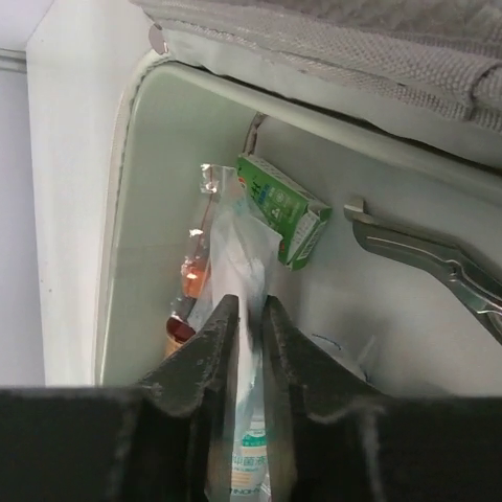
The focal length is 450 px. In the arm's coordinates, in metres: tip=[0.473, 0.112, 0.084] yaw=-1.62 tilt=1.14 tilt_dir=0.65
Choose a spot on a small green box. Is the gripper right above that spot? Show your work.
Small green box: pixel (295, 211)
Going straight down, the gripper lands at: (379, 281)
Error right in the image ≈ -0.033 m
Error up in the image ≈ 0.028 m
Image right, in the arm's axes = (cos(yaw), sin(yaw)) = (cos(-1.62), sin(-1.62)) = (-0.049, -0.999)
Image up, in the arm's axes = (-sin(yaw), cos(yaw)) = (0.999, -0.049)
Move = error right × image right + error up × image up = -0.033 × (-0.049, -0.999) + 0.028 × (0.999, -0.049) = (0.030, 0.032) m
Goal = tip + move = (0.473, 0.112) + (0.030, 0.032) = (0.503, 0.144) m
Length of the move = √(0.030² + 0.032²) = 0.044 m
Lined up (within 0.02 m)? 0.044 ≥ 0.02, so no
